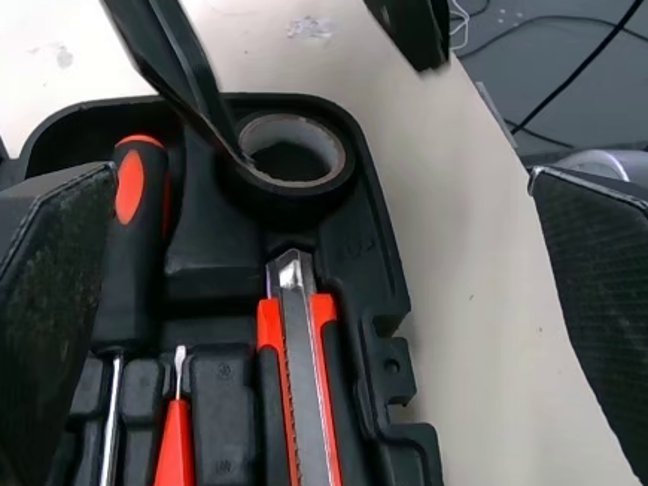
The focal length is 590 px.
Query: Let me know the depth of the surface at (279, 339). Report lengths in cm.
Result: 19.9 cm
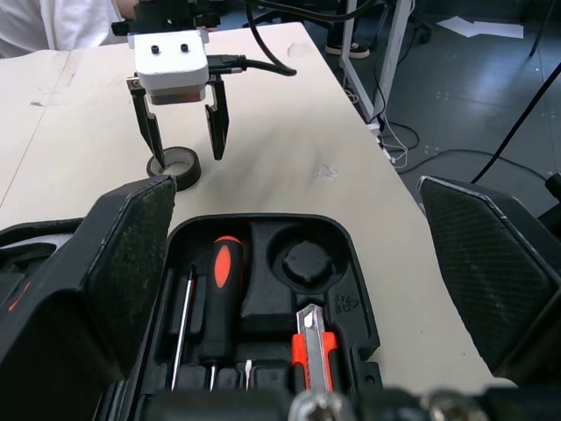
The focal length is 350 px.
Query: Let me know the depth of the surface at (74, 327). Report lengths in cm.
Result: 5.8 cm
